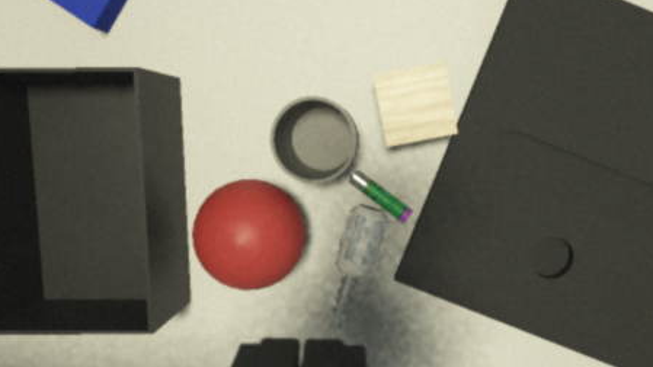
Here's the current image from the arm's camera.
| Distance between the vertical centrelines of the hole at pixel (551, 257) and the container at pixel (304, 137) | 0.162 meters |
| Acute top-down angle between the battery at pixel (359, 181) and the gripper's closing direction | 36 deg |
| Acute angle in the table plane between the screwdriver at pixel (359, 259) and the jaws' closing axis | 74 deg |
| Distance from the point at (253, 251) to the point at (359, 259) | 0.072 meters |
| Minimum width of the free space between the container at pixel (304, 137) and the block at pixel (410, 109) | 0.015 meters |
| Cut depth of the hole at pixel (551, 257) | 0.010 meters |
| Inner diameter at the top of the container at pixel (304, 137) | 0.044 meters |
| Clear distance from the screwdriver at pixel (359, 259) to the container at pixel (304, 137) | 0.024 meters |
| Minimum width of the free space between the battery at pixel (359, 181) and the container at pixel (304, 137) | 0.006 meters |
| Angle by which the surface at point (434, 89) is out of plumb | 90 deg |
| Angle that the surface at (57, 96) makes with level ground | 0 deg |
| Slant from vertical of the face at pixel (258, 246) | 69 deg |
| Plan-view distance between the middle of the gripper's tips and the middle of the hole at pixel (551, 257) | 0.123 meters |
